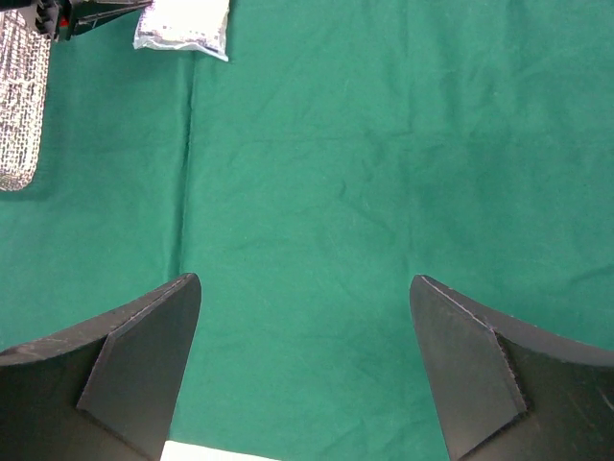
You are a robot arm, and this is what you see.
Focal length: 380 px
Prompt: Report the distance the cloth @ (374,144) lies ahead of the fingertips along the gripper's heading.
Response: 19.7cm

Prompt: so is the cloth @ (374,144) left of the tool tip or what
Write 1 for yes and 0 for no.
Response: 0

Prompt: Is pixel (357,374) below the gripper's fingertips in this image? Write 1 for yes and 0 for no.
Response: 1

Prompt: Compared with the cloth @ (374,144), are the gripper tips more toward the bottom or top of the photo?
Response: bottom

